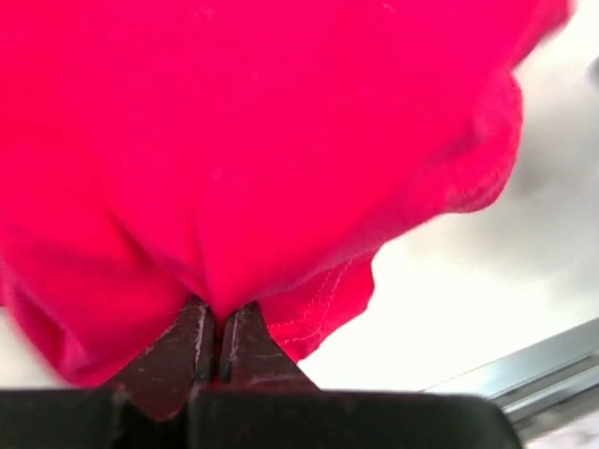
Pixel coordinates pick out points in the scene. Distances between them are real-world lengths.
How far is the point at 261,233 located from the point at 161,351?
0.04 m

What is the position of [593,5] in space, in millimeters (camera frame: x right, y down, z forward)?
(138, -103, 263)

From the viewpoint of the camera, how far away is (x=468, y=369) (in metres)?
0.25

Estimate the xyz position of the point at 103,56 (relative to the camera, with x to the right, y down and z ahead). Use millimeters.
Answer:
(-59, -51, 153)

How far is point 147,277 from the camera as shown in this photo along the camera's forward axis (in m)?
0.14

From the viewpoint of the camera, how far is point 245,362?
9.1 centimetres

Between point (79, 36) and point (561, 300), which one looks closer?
point (79, 36)

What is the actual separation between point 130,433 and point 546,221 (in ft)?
0.84

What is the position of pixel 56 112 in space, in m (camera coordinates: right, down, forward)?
(-0.073, -0.034, 0.150)

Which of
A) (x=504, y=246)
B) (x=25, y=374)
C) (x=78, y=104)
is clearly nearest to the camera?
(x=78, y=104)

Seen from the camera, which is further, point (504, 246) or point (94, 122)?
point (504, 246)

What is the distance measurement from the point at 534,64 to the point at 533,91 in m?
0.01

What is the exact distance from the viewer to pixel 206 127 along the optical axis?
147 millimetres

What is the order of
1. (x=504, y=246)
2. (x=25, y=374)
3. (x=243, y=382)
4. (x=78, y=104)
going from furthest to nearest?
(x=504, y=246), (x=25, y=374), (x=78, y=104), (x=243, y=382)

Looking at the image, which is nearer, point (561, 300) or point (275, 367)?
point (275, 367)

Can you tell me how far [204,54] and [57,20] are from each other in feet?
0.15

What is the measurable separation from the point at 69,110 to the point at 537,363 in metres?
0.24

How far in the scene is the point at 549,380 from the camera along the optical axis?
10.47 inches

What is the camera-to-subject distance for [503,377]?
0.26 metres

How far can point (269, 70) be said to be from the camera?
5.96 inches

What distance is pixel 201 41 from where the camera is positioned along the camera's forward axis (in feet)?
0.51

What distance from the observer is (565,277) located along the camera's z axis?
0.872 ft

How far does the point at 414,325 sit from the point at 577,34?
158 mm
